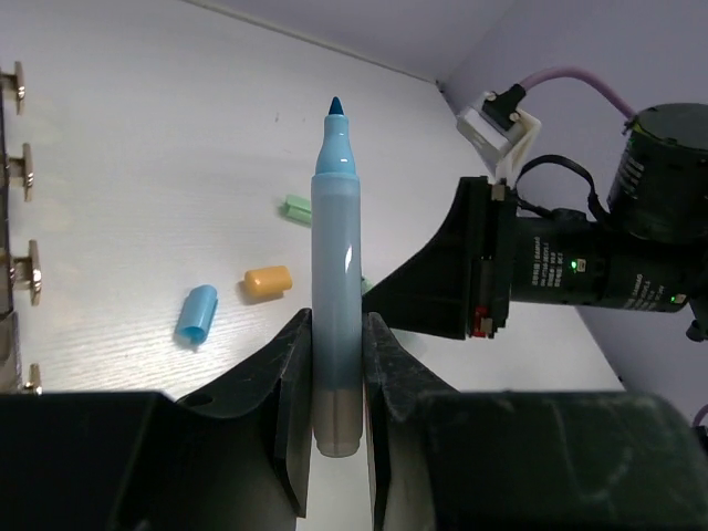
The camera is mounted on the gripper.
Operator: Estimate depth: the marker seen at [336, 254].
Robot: around 0.121 meters
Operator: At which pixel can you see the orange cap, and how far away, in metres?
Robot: [267, 280], 0.374 meters
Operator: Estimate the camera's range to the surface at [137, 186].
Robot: around 0.369 meters
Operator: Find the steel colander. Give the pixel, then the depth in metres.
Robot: can't see any steel colander
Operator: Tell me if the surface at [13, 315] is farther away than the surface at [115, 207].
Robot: no
